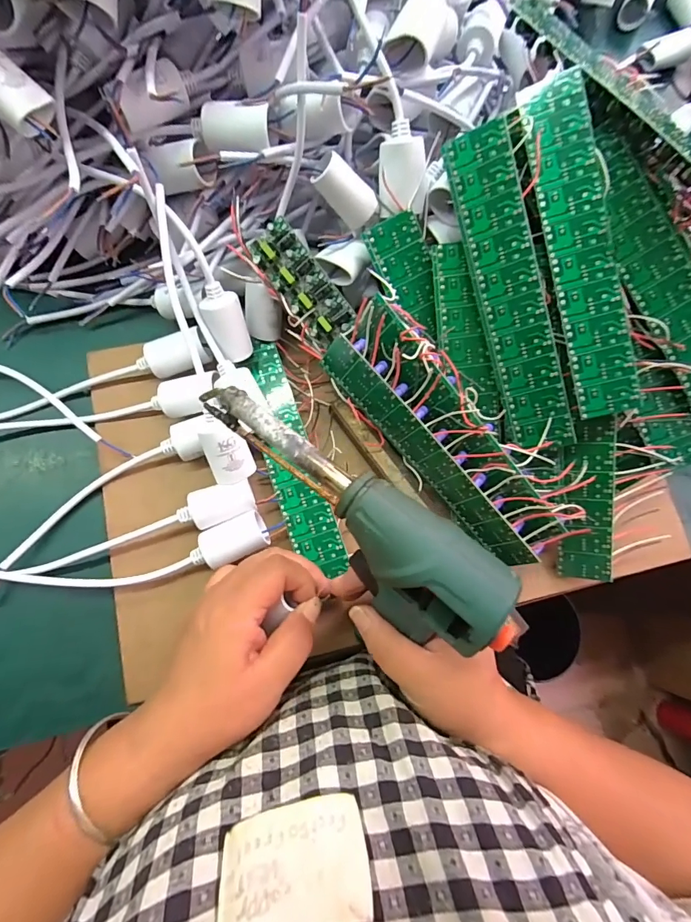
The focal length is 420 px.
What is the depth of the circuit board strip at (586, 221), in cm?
26.2
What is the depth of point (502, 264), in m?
0.273
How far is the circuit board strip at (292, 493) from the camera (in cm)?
32.0
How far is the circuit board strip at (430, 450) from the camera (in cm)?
30.1
